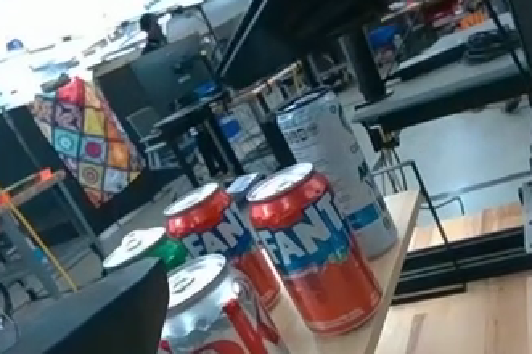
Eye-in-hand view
Prompt: For the quickest grab of the green can at 148,243, should the gripper parked at the left or right edge of the picture be used?
Response: left

Prompt: From the camera's perspective, should a hand pushing the green can at 148,243 sideways away from the gripper start on its right or left side?
Response: right

